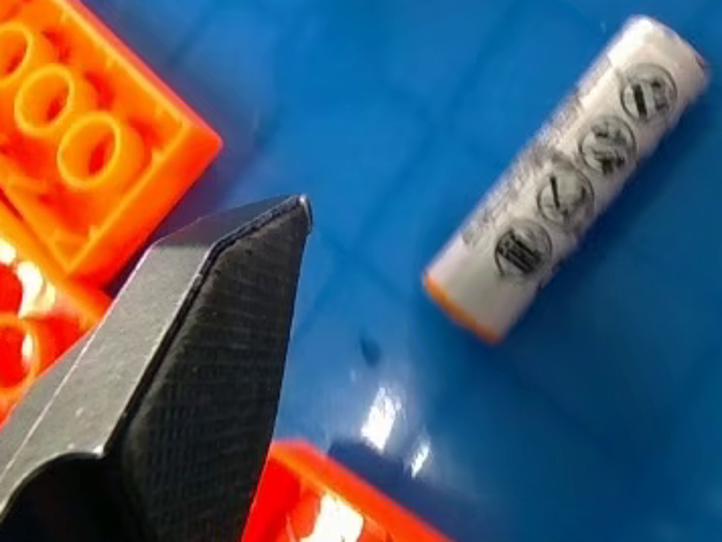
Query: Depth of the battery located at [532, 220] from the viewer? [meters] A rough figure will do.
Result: I'd estimate 0.11 m.
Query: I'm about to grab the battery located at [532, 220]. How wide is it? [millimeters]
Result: Around 13 mm, I'd say.
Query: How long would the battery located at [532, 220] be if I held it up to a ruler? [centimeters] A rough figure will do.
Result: 5 cm, roughly.
